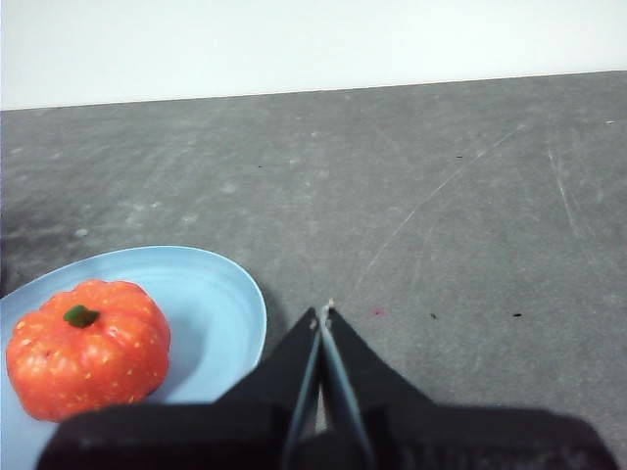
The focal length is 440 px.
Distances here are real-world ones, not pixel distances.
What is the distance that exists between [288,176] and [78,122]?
416mm

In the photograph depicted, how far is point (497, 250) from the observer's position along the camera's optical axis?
341 mm

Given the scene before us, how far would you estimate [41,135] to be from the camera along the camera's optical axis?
0.652 metres

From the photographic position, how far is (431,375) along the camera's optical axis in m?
0.253

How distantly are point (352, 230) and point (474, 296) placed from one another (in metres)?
0.120

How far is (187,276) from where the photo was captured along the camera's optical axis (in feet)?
1.089

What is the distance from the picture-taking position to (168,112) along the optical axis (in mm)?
700

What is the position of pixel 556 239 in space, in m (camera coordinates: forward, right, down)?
(0.345, 0.183, 0.005)

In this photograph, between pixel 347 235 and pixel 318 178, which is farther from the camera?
pixel 318 178

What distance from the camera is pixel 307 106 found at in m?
0.669

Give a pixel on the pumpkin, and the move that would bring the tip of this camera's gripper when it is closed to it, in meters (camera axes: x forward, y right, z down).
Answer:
[88,348], offset (0.085, -0.115, 0.031)

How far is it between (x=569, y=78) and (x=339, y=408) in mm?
741

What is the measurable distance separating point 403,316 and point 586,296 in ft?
0.399

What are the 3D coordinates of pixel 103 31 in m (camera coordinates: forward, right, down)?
(0.700, -0.344, -0.319)

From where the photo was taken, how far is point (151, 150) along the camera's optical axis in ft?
1.869

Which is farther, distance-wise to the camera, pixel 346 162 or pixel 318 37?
pixel 318 37

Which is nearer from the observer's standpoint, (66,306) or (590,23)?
(66,306)

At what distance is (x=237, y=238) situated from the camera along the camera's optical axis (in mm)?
386

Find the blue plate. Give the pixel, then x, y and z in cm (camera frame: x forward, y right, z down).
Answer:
[225, 313], at (30.2, -6.5, 5.5)
